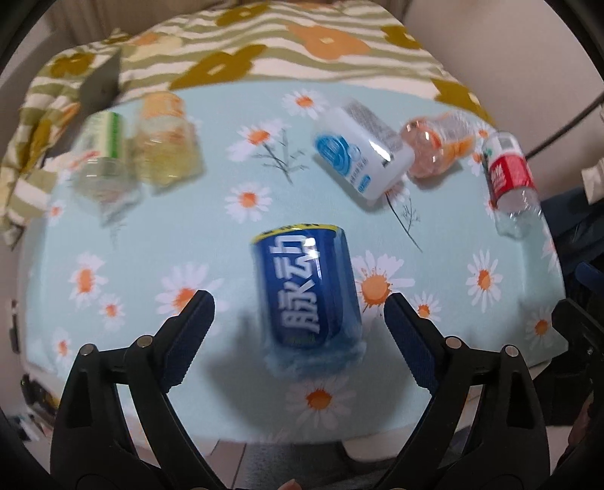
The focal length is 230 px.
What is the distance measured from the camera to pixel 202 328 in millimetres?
97

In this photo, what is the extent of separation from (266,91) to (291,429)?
355mm

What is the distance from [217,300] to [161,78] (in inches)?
30.04

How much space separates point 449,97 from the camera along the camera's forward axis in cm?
41.0

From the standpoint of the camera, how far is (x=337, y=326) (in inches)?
4.57

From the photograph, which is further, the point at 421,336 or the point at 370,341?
the point at 370,341

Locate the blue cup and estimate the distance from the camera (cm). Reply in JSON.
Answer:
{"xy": [306, 287], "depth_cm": 11.7}

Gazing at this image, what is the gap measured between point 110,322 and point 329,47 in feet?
2.892

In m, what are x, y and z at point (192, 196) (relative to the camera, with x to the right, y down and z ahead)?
(-0.101, -0.033, 0.199)

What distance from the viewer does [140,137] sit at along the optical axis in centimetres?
15.4

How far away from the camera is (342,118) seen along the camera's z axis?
16.7 centimetres

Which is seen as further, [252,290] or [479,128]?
[479,128]

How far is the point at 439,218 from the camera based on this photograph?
20.8 cm

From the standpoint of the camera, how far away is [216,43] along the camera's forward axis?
60.7cm

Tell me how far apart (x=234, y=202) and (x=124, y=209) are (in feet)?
0.406

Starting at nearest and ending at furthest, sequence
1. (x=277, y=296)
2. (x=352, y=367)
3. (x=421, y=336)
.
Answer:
(x=421, y=336)
(x=277, y=296)
(x=352, y=367)

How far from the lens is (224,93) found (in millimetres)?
248

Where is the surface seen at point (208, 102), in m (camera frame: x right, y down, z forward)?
(-0.114, -0.160, 0.241)
